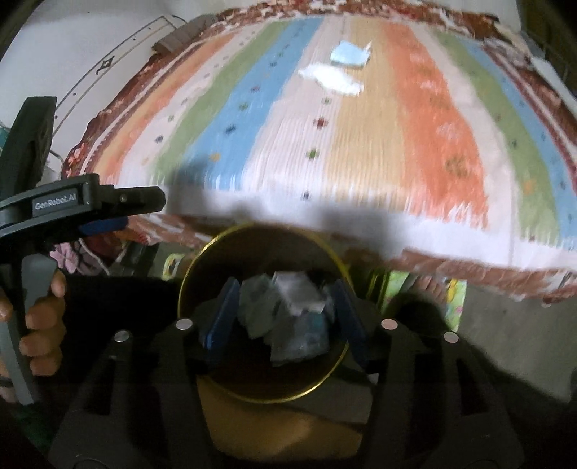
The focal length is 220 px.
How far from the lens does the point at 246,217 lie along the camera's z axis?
29.8cm

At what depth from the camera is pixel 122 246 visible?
72.4cm

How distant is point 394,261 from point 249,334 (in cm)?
30.3

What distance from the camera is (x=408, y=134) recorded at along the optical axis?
0.802 feet

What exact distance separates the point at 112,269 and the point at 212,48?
95.5 cm

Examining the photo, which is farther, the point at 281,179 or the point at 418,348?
the point at 281,179

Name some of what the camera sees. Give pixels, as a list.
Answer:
- white wall (72, 47)
- grey floor (505, 346)

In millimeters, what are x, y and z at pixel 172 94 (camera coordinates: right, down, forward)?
(-317, -371, 475)

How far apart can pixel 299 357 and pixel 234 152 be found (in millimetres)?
327

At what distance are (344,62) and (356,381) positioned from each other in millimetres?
873

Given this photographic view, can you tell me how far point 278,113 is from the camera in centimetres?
30.9

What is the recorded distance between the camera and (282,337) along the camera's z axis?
0.356 m

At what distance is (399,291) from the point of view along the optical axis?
1.462 ft

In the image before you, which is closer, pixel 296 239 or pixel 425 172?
pixel 425 172

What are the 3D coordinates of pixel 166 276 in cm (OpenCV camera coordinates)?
(-37.6, 15.2, 61.4)

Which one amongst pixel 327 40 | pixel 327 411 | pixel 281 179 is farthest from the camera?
pixel 327 411

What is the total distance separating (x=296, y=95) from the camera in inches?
12.72

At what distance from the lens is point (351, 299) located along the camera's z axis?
9.9 centimetres
